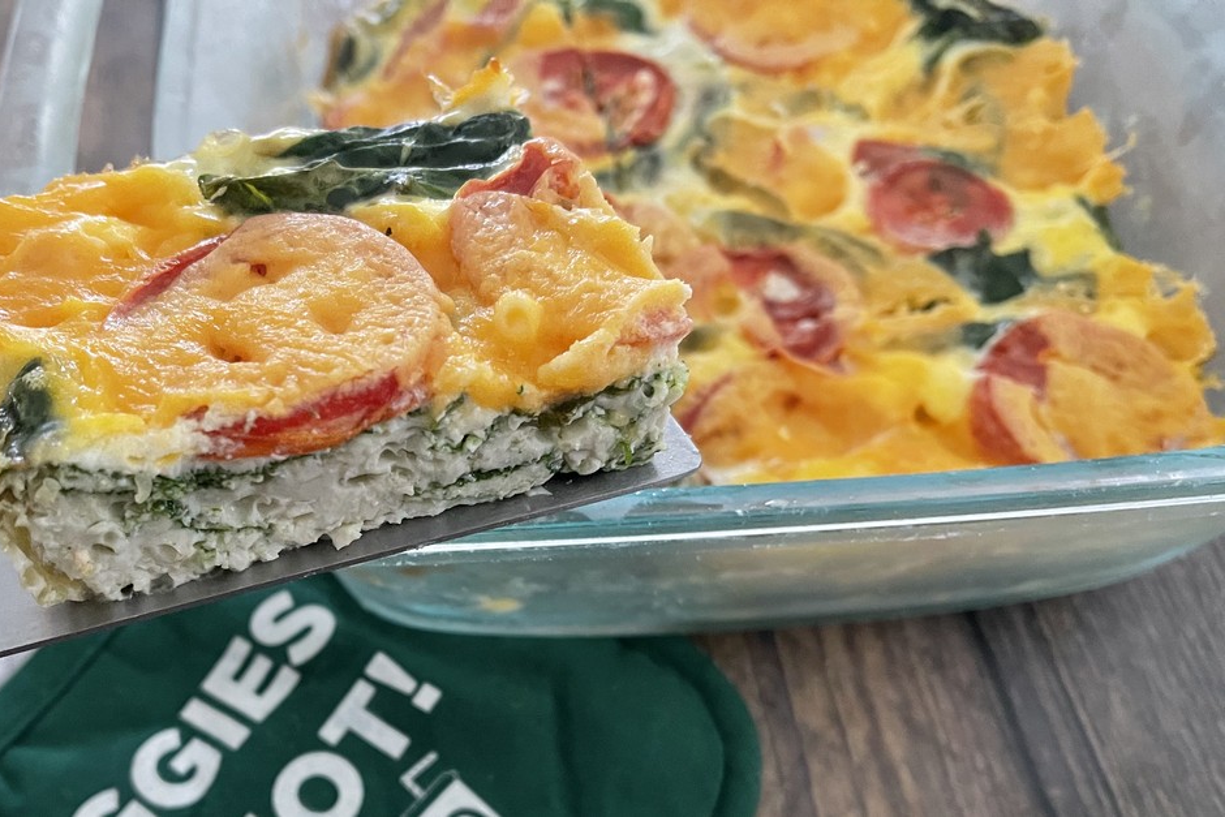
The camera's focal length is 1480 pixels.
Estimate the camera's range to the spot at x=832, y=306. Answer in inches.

The depth is 11.6in.

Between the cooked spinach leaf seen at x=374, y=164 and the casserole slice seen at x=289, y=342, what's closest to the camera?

Should be the casserole slice.

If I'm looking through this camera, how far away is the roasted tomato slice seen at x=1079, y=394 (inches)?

Around 11.0in.

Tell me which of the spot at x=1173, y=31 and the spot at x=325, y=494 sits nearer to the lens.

It's the spot at x=325, y=494.

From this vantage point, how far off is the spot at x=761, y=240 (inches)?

Around 12.0in.

